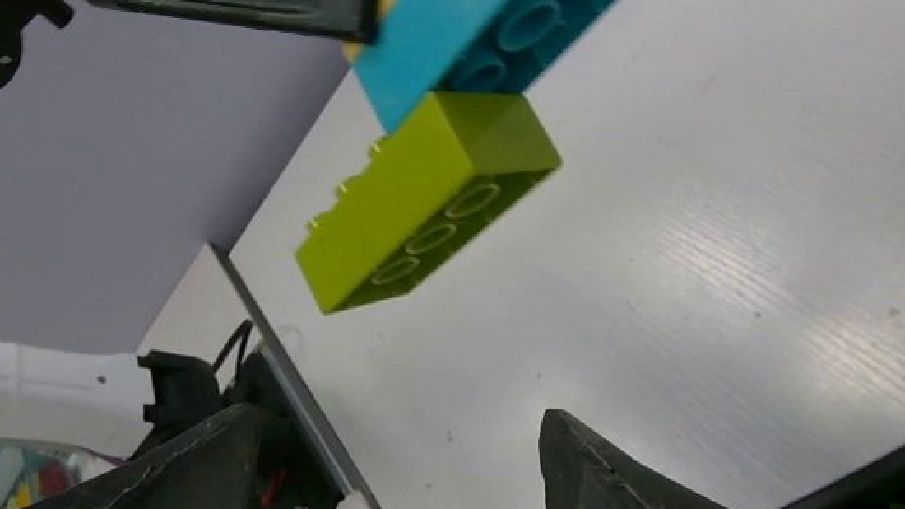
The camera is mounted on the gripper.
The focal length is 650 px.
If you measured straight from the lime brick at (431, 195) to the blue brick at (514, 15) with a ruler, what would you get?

Close to 36 millimeters.

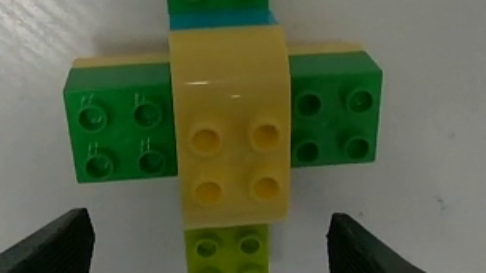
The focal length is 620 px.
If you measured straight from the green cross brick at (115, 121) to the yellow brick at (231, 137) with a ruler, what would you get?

Close to 37 millimeters.

